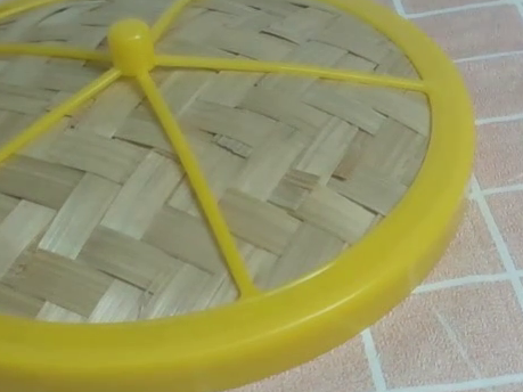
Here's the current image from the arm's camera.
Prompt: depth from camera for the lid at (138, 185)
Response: approx. 13 inches

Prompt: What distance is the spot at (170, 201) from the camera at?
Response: approx. 13 inches

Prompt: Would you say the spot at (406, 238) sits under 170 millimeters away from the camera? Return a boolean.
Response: false

